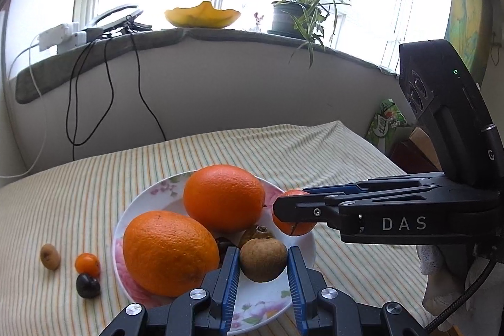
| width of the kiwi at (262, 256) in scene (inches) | 1.0 |
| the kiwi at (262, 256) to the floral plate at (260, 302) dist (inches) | 2.4 |
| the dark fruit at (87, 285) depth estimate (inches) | 4.9 |
